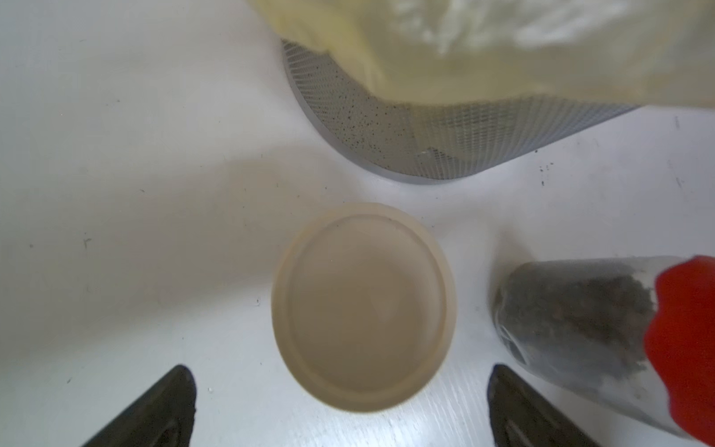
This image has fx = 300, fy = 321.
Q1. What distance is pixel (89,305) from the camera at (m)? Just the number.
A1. 0.166

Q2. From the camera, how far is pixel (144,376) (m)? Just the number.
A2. 0.168

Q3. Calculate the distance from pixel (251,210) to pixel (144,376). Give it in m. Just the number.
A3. 0.108

